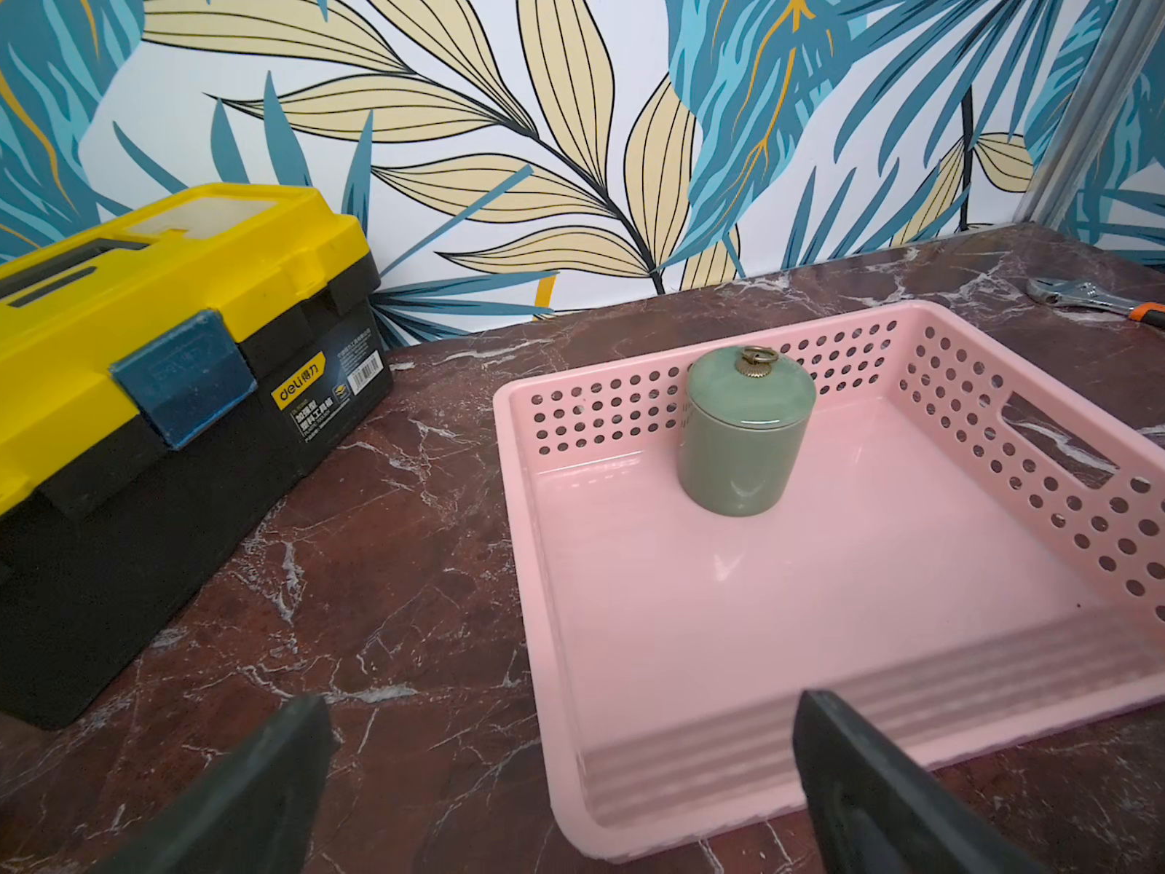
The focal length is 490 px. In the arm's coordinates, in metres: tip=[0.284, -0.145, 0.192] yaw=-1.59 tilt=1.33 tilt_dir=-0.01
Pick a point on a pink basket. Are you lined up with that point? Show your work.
Pink basket: pixel (995, 572)
Spot straight below the gripper: (575, 849)
Offset right in the picture: about 0.262 m
Offset up in the picture: about 0.138 m
Picture right, in the arm's axes = (cos(yaw), sin(yaw)) = (cos(-1.59), sin(-1.59)) = (-0.019, -1.000)
Picture up, in the arm's axes = (-sin(yaw), cos(yaw)) = (1.000, -0.019)
Move = offset right * picture right + offset up * picture up = 0.262 * (-0.019, -1.000) + 0.138 * (1.000, -0.019) = (0.133, -0.265) m
Target = tip + move = (0.284, -0.145) + (0.133, -0.265) = (0.417, -0.410) m
Length of the move = sqrt(0.133^2 + (-0.265)^2) = 0.297 m
Lined up (within 0.02 m)? 0.297 >= 0.02, so no
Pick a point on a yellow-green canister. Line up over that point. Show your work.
Yellow-green canister: pixel (748, 405)
Spot straight below the gripper: (575, 849)
Offset right in the picture: about 0.111 m
Offset up in the picture: about 0.198 m
Picture right, in the arm's axes = (cos(yaw), sin(yaw)) = (cos(-1.59), sin(-1.59)) = (-0.019, -1.000)
Picture up, in the arm's axes = (-sin(yaw), cos(yaw)) = (1.000, -0.019)
Move = offset right * picture right + offset up * picture up = 0.111 * (-0.019, -1.000) + 0.198 * (1.000, -0.019) = (0.196, -0.115) m
Target = tip + move = (0.284, -0.145) + (0.196, -0.115) = (0.480, -0.260) m
Length of the move = sqrt(0.196^2 + (-0.115)^2) = 0.227 m
Lined up before the move (within 0.02 m)? 0.227 >= 0.02, so no
